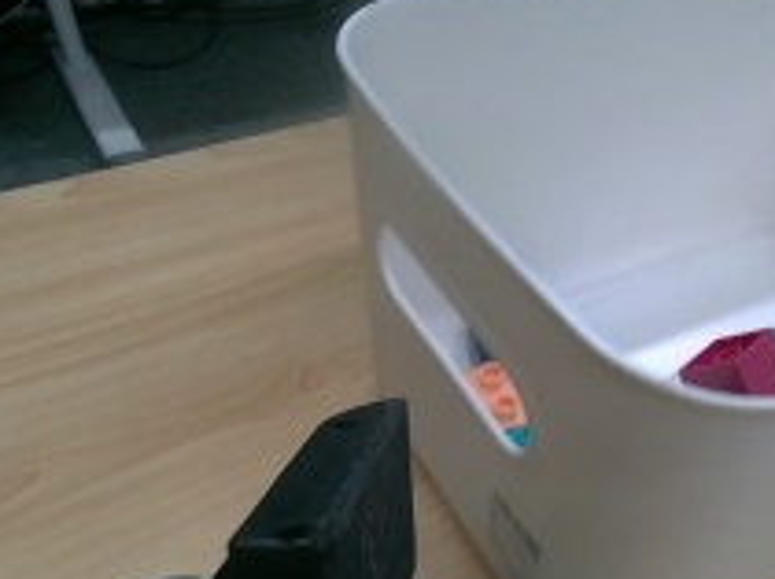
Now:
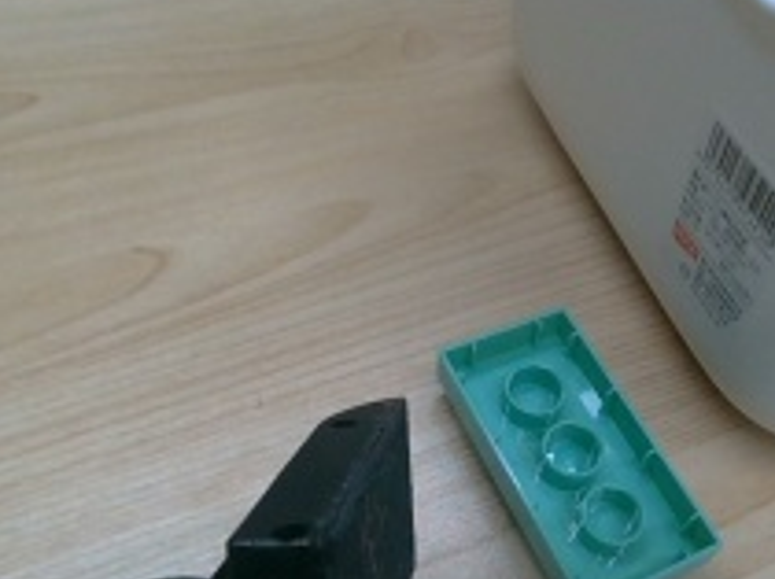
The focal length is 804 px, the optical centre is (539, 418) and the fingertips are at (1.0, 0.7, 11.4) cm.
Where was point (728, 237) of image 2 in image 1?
[517, 552]
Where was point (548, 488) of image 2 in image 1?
out of view
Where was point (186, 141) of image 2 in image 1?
[149, 491]
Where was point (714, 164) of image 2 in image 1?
[500, 510]
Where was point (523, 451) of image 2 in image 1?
out of view
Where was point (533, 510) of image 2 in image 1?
out of view
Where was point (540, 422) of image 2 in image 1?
out of view
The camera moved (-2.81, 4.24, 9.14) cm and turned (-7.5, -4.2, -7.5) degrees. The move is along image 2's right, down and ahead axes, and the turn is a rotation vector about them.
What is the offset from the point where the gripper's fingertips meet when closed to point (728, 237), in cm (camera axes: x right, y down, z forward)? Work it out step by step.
Match in image 1: (517, 552)
Lens distortion: small
Corrected for the turn = (517, 552) rotated by (7.5, 4.2, 7.5) degrees = (566, 446)
Parallax in y = 446 - 237 = 209 px
Pixels from centre = 446 - 418 = 28 px
Depth = (focal length * move down - pixels from centre * move ahead) / parallax = (804 * 4.24 - 28 * 9.14) / 209 = (3408.96 - 255.92) / 209 = 3153.04 / 209 = 15.1 cm
Right of the camera = (x - centre x) * depth / focal length = (728 - 539) * 15.1 / 804 = 3.5 cm
Down from the camera = (y - centre y) * depth / focal length = (237 - 418) * 15.1 / 804 = -3.4 cm
Offset = (right, down, depth) - fingertips = (3.5, -3.4, 15.1) - (1.0, 0.7, 11.4) = (2.5, -4.1, 3.7) cm
Between the fingers? no
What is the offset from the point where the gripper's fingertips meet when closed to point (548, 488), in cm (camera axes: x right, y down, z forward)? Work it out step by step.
Match in image 1: out of view, so can't triangulate
Estimated depth ≈ 16.4 cm
Right of the camera = (x - centre x) * depth / focal length = (548 - 539) * 16.4 / 804 = 0.2 cm
Down from the camera = (y - centre y) * depth / focal length = (488 - 418) * 16.4 / 804 = 1.4 cm
Offset = (right, down, depth) - fingertips = (0.2, 1.4, 16.4) - (1.0, 0.7, 11.4) = (-0.8, 0.7, 5.0) cm
Between the fingers? no
